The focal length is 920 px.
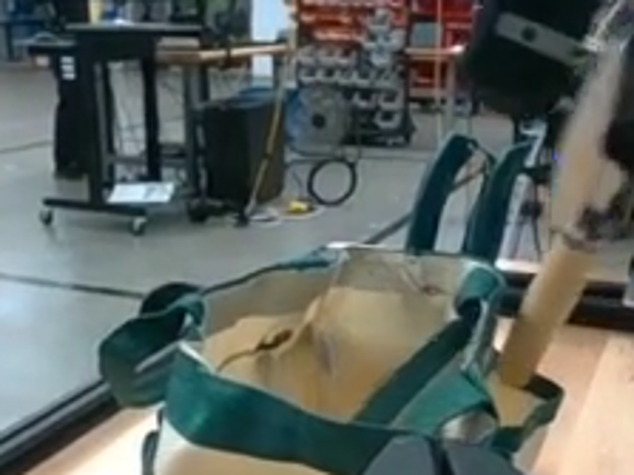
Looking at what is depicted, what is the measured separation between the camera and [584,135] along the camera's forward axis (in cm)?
29.3

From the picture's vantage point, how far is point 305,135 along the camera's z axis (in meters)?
4.590

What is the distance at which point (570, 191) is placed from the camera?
0.980 feet

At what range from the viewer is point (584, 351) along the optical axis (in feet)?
2.323

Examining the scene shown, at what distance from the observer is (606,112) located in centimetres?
29.6

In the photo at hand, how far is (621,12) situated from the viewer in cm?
33.9

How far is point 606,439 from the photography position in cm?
56.5
